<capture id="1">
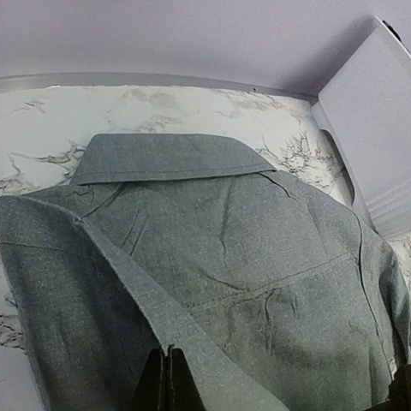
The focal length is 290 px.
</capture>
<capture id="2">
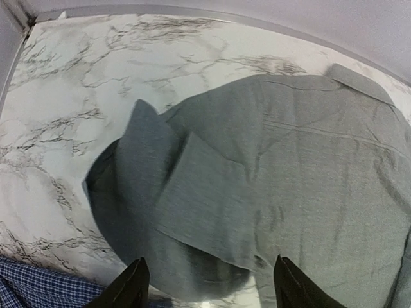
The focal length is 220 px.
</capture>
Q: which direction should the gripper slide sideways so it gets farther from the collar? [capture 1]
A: right
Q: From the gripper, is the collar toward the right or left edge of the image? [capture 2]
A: right
